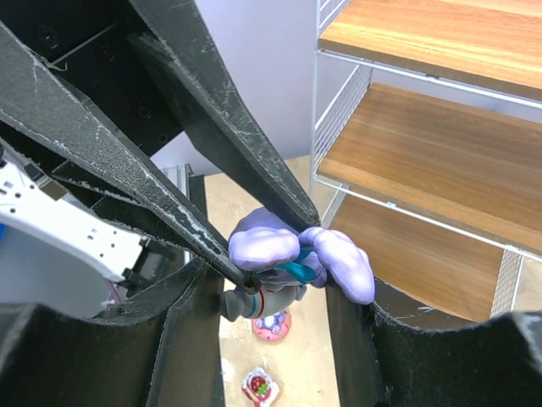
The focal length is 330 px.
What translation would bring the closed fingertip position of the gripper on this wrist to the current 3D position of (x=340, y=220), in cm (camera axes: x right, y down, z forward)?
(12.2, 0.4, 48.6)

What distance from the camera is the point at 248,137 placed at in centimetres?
9.5

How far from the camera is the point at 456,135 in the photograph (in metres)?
0.414

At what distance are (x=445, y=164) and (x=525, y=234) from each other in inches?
4.35

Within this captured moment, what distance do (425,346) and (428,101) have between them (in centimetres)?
47.8

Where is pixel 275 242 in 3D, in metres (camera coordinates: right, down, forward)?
(-0.001, 0.009, 0.090)

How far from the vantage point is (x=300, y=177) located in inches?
28.31

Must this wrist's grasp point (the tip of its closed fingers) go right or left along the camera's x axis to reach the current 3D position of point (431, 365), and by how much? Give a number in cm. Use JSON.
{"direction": "right", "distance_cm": 2.5}

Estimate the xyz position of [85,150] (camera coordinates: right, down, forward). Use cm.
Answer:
(-4.7, -1.4, 8.1)

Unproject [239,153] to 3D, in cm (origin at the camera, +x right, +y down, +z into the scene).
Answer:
(-1.1, -1.6, 9.8)

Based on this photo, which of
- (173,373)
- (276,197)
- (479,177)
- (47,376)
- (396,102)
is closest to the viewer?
(47,376)

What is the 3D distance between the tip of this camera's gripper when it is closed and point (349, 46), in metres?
0.185

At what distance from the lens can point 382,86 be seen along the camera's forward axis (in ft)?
1.586

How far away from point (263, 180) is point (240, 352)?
498 mm

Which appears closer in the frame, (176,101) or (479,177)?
(176,101)

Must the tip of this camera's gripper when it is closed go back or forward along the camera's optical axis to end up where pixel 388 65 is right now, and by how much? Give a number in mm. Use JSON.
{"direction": "forward", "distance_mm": 103}

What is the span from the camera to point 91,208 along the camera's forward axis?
12.6 centimetres

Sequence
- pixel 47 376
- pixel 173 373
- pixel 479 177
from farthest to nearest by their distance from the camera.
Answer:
pixel 479 177 → pixel 173 373 → pixel 47 376

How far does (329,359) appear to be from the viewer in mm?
515

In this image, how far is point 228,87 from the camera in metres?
0.094

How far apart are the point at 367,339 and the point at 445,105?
45.8 centimetres

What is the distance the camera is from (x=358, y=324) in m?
0.084

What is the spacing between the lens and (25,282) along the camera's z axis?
63.1 cm

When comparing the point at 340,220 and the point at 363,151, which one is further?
the point at 340,220

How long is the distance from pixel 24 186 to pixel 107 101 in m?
0.348

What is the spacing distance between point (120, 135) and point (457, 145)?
41.6 cm

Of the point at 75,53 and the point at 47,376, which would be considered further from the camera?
the point at 75,53
